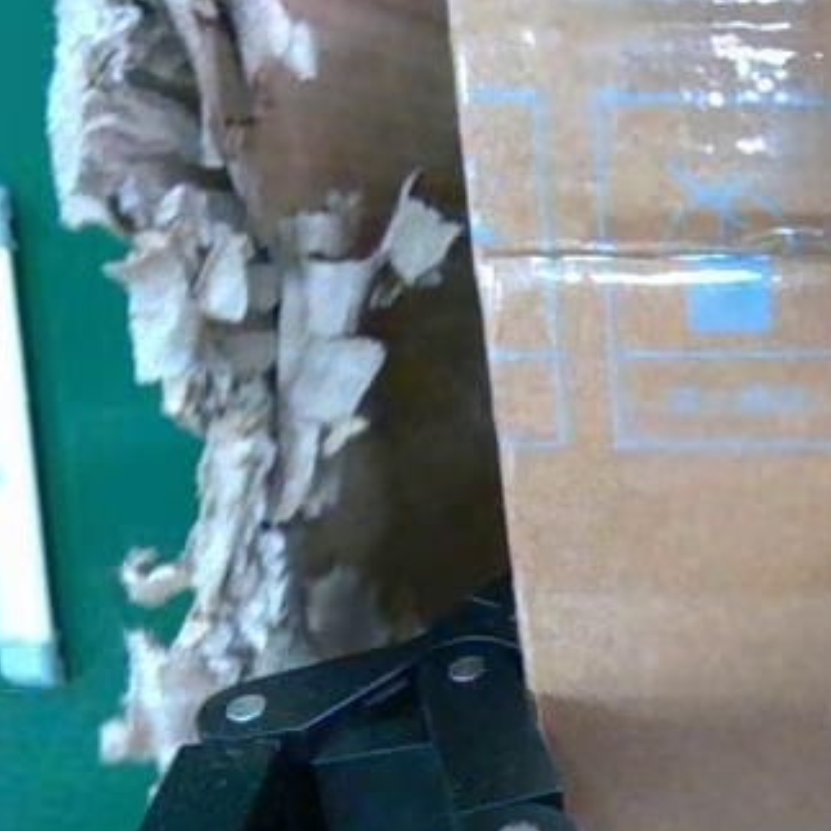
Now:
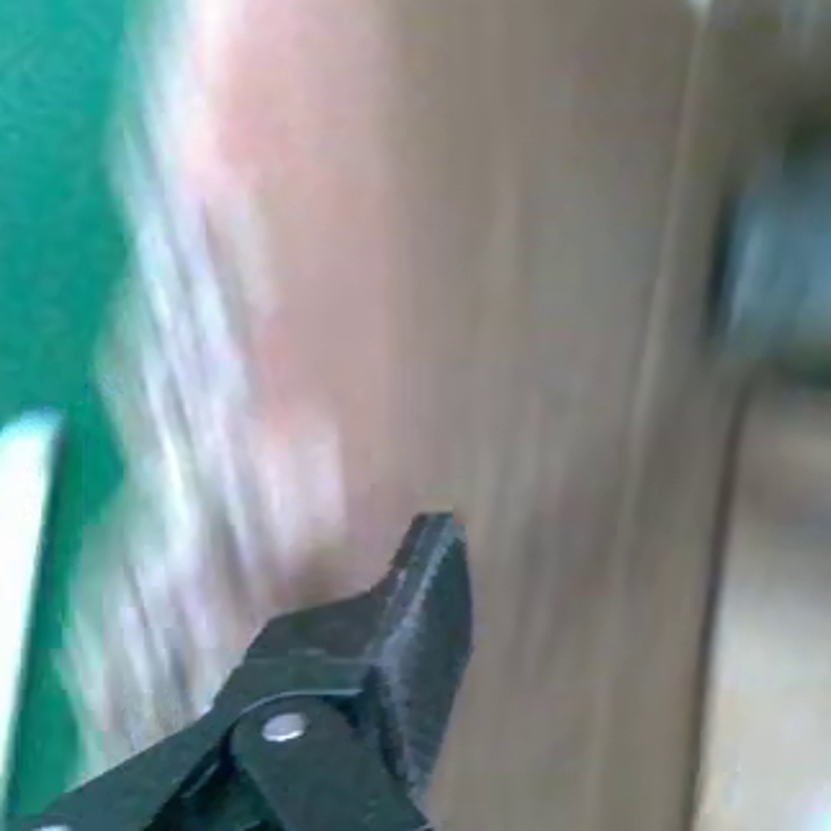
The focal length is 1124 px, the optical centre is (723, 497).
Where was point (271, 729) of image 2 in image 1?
on the gripper
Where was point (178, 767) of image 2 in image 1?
on the gripper
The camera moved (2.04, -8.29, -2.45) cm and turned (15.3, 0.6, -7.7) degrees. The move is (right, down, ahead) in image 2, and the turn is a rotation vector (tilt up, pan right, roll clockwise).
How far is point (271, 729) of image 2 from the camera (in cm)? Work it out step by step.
Same point in image 1: it moves with the camera, so can't triangulate
Depth ≈ 11.1 cm
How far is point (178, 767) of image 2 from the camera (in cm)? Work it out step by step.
Same point in image 1: it moves with the camera, so can't triangulate
Depth ≈ 10.6 cm
